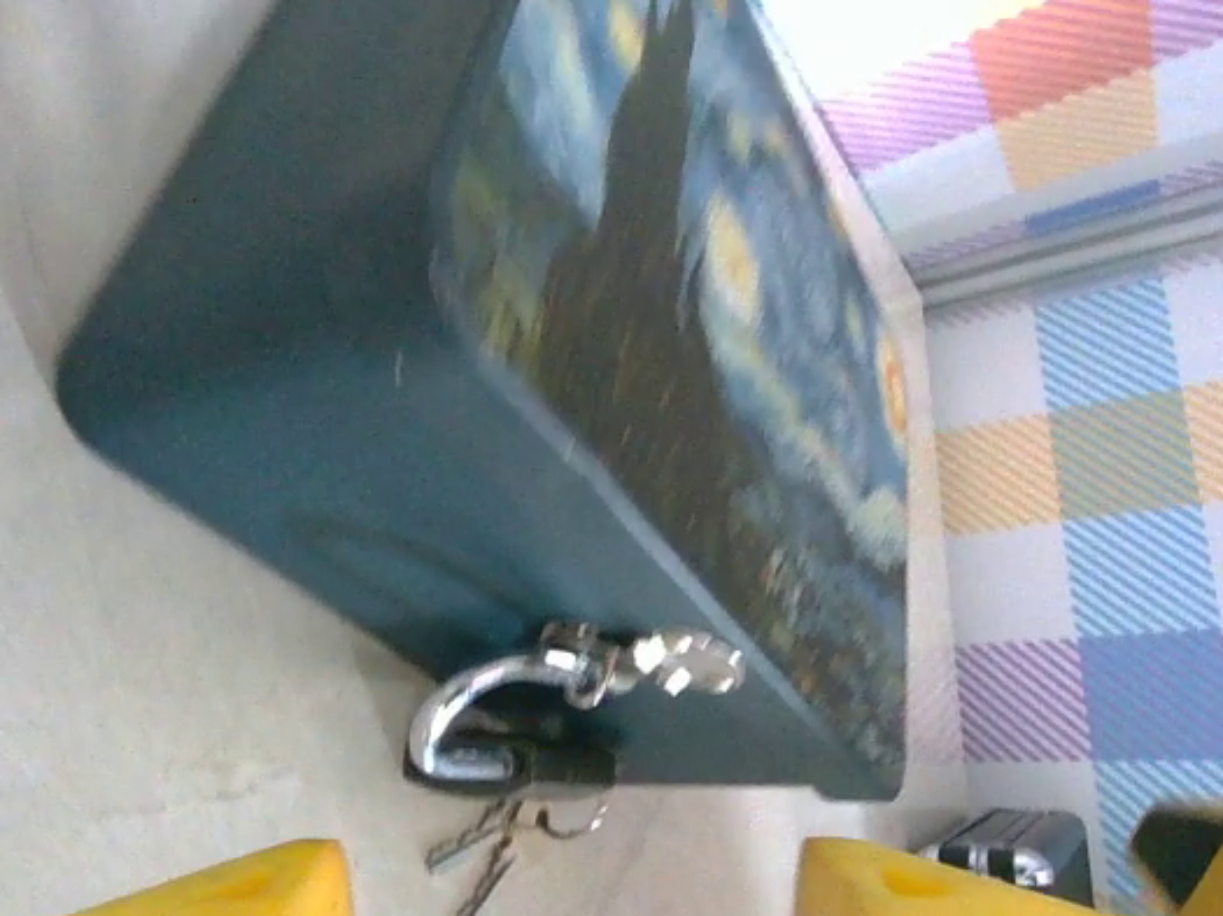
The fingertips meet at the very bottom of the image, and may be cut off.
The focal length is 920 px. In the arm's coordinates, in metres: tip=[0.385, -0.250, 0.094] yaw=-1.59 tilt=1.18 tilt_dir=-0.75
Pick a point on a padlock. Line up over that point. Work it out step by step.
Padlock: at (513, 751)
Spot straight below the gripper: (128, 875)
Offset right in the image ~ 0.053 m
Offset up in the image ~ 0.019 m
Image right, in the arm's axes = (cos(yaw), sin(yaw)) = (cos(-1.59), sin(-1.59)) = (-0.019, -1.000)
Image up, in the arm's axes = (-sin(yaw), cos(yaw)) = (1.000, -0.019)
Move = offset right * image right + offset up * image up = 0.053 * (-0.019, -1.000) + 0.019 * (1.000, -0.019) = (0.018, -0.053) m
Goal = tip + move = (0.385, -0.250) + (0.018, -0.053) = (0.403, -0.303) m
Distance to move = sqrt(0.018**2 + (-0.053)**2) = 0.056 m
Lined up before moving (within 0.02 m)? 0.056 >= 0.02, so no
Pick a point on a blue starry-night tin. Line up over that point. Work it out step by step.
Blue starry-night tin: at (369, 425)
Spot straight below the gripper: (128, 875)
Offset right in the image ~ -0.012 m (measured parallel to the ground, though from here the point appears right of the landing spot)
Offset up in the image ~ 0.052 m
Image right, in the arm's axes = (cos(yaw), sin(yaw)) = (cos(-1.59), sin(-1.59)) = (-0.019, -1.000)
Image up, in the arm's axes = (-sin(yaw), cos(yaw)) = (1.000, -0.019)
Move = offset right * image right + offset up * image up = -0.012 * (-0.019, -1.000) + 0.052 * (1.000, -0.019) = (0.052, 0.011) m
Goal = tip + move = (0.385, -0.250) + (0.052, 0.011) = (0.437, -0.239) m
Distance to move = sqrt(0.052**2 + 0.011**2) = 0.053 m
Lined up before moving (within 0.02 m)? 0.053 >= 0.02, so no
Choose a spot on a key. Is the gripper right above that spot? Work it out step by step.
Key: at (481, 896)
Spot straight below the gripper: (128, 875)
Offset right in the image ~ 0.081 m
Offset up in the image ~ -0.007 m
Image right, in the arm's axes = (cos(yaw), sin(yaw)) = (cos(-1.59), sin(-1.59)) = (-0.019, -1.000)
Image up, in the arm's axes = (-sin(yaw), cos(yaw)) = (1.000, -0.019)
Move = offset right * image right + offset up * image up = 0.081 * (-0.019, -1.000) + (-0.007) * (1.000, -0.019) = (-0.009, -0.081) m
Goal = tip + move = (0.385, -0.250) + (-0.009, -0.081) = (0.376, -0.331) m
Distance to move = sqrt((-0.009)**2 + (-0.081)**2) = 0.081 m
Lined up (within 0.02 m)? 0.081 >= 0.02, so no
